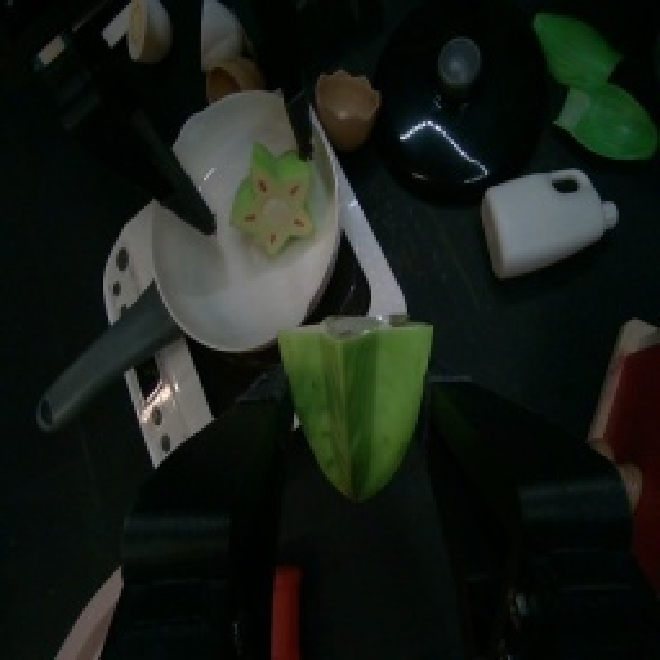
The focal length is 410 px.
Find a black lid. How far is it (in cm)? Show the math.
Position in the image: (452, 130)
Opposite edges: (382, 101), (545, 101)
Size in the image = 545 − 382 = 163 px
True size ≈ 10.0 cm
Depth = focal length × true size / size in the image = 410 × 10.0 / 163 = 25.2 cm
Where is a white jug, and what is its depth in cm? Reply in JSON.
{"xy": [545, 220], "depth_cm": 22.4}
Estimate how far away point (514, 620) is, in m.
0.077
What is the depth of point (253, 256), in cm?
24.1
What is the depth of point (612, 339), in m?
0.227
